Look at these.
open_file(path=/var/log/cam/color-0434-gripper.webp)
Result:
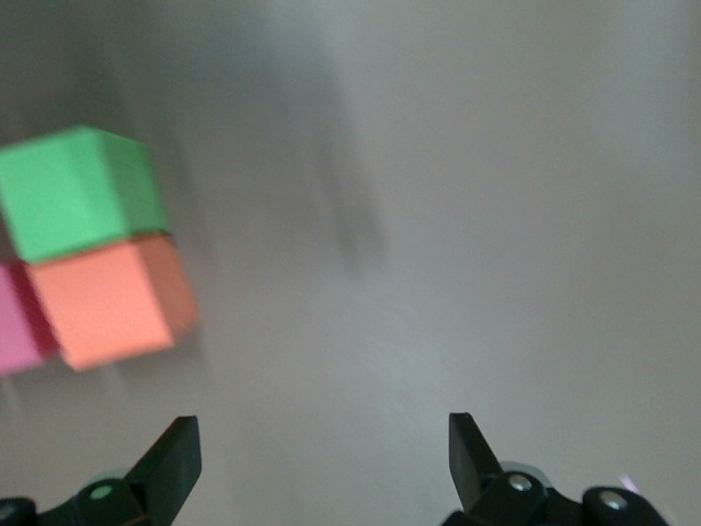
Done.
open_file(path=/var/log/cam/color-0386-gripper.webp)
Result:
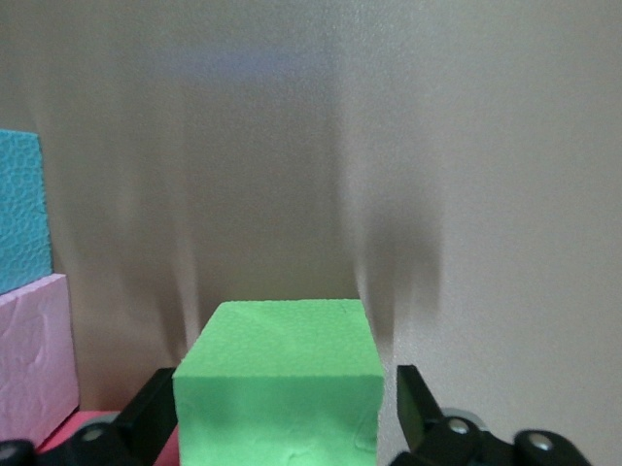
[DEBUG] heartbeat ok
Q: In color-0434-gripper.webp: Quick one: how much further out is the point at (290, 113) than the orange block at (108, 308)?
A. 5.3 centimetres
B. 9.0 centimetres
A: A
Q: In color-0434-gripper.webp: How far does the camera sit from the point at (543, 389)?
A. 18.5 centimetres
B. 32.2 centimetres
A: B
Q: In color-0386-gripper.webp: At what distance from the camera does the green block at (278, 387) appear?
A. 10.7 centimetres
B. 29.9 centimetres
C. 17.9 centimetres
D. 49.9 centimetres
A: A
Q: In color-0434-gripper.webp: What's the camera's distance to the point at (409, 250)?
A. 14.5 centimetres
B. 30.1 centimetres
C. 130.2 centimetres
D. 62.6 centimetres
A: B
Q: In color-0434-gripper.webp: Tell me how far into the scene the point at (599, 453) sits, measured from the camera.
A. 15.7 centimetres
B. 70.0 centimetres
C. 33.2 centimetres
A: C
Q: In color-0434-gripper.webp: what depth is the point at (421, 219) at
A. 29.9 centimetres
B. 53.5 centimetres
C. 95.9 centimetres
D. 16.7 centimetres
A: A
